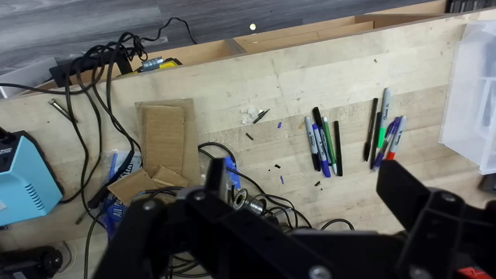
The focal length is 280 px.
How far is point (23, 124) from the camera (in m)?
0.518
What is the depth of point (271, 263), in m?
0.074
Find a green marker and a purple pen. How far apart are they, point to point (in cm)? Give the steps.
Green marker: pixel (326, 123), depth ≈ 60.3 cm
Purple pen: pixel (393, 126), depth ≈ 62.9 cm
Offset in the image plane ≈ 15.5 cm
Depth offset = 62.9 - 60.3 = 2.6 cm
Total distance = √(offset in the image plane² + depth offset²) = √(15.5² + 2.6²) = 15.7 cm
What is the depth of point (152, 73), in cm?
51.8
